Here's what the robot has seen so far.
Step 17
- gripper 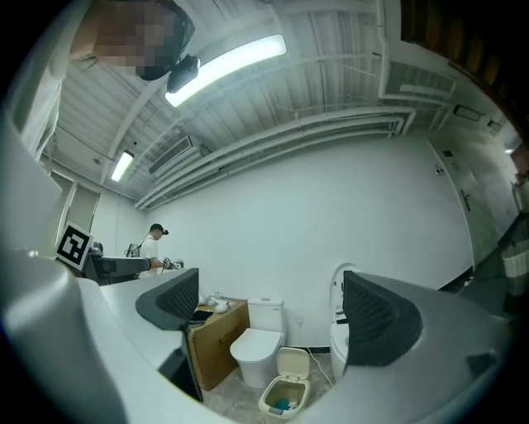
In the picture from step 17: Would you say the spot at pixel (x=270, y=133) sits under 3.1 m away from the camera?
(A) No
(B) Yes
(B)
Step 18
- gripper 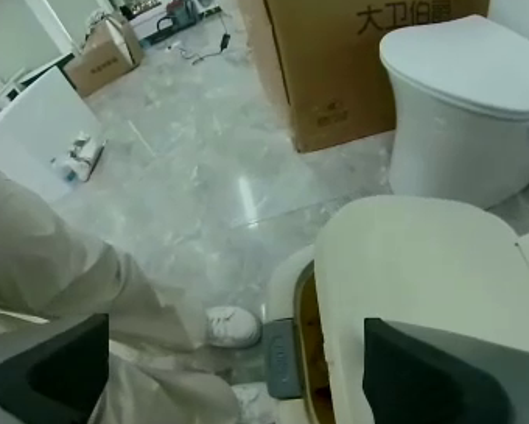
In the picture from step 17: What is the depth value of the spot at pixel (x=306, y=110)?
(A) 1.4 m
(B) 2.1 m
(A)
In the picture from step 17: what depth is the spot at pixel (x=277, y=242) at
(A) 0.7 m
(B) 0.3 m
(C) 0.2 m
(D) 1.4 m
(D)
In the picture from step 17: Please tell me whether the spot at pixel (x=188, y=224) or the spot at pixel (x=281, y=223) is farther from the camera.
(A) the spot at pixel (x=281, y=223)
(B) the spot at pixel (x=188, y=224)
(B)
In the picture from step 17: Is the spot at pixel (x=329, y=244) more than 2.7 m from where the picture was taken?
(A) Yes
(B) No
(B)
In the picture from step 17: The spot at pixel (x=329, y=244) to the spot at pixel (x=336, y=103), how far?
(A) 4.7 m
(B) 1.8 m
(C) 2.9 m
(B)
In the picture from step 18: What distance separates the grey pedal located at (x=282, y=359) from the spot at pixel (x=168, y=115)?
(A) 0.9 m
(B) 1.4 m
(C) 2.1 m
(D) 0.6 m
(B)
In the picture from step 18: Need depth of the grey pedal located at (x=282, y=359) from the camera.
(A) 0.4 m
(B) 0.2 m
(B)
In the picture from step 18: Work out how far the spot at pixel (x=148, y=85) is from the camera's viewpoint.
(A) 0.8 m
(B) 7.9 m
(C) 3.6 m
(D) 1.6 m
(D)
